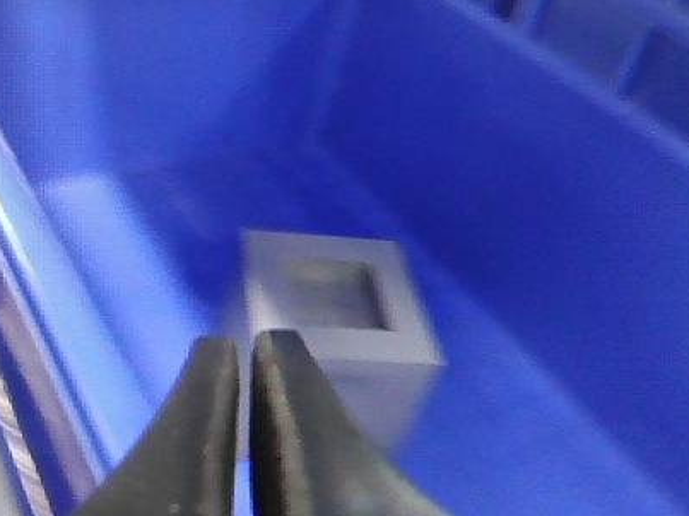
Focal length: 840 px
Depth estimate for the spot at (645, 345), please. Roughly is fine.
498 millimeters.
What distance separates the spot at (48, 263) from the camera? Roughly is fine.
278 millimeters.
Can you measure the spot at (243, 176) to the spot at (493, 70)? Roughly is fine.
202 millimeters.
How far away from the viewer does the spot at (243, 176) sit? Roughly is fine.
629 millimeters.
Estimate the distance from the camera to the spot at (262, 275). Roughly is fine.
434 millimeters.
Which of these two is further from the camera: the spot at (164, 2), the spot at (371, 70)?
The spot at (371, 70).
